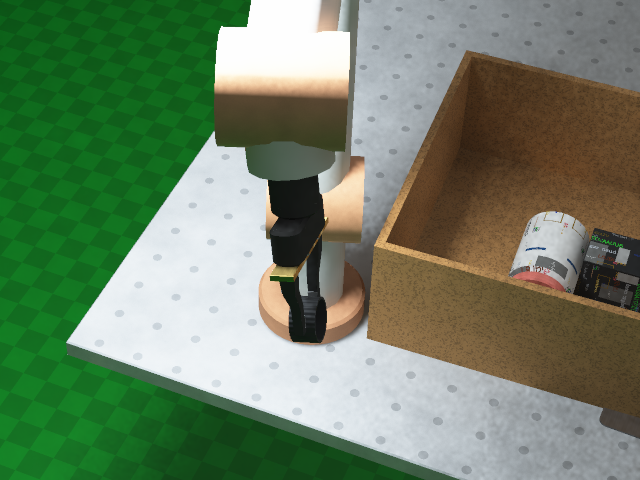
The jar at 551,251 lies at roughly 6 ft from the camera.
The camera is separated from point 451,248 by 6 ft.
Seen from the camera, the cap at 312,320 lies at a depth of 4 ft.
Out of point 383,202 and point 62,373, the one further from the camera is point 62,373.
Measured from the camera, point 242,181 is 7 ft away.
The camera sees point 364,293 at a depth of 6 ft.
